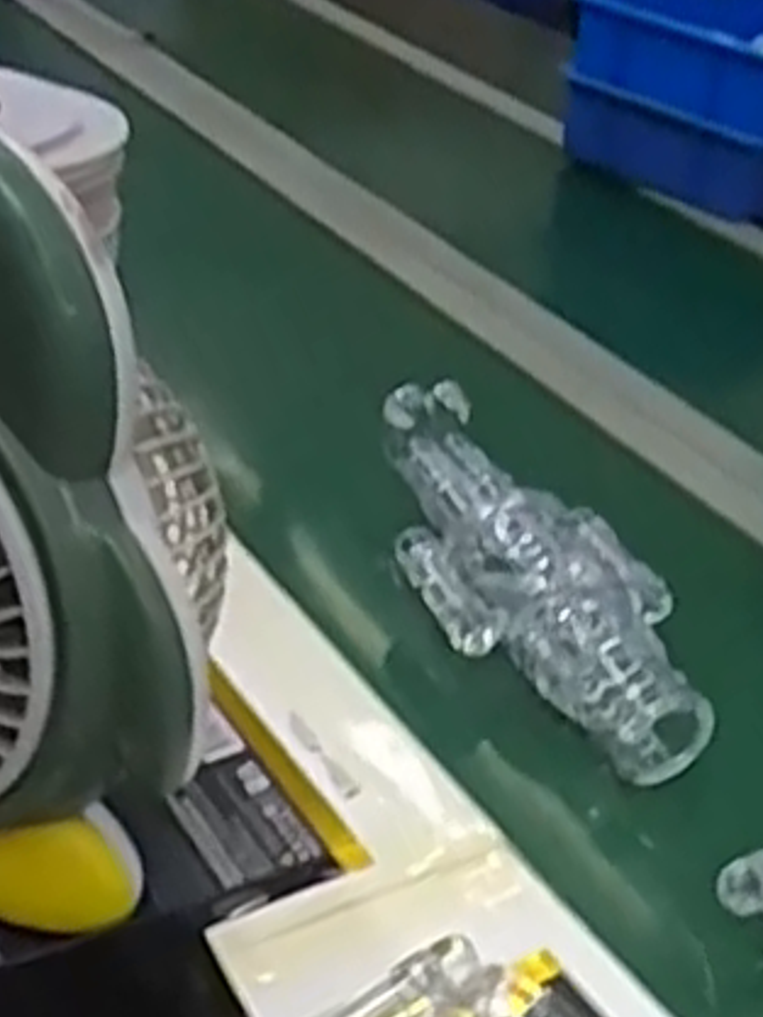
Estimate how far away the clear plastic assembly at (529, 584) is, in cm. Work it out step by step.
Edge pixels: (382, 419), (714, 729)
True span: about 24.8 cm
Apparent span = sqrt((714 - 382)^2 + (729 - 419)^2) = 454 px
Focal length: about 1440 px
Distance from the camera = focal length * true span / apparent span = 1440 * 24.8 / 454 = 78.7 cm
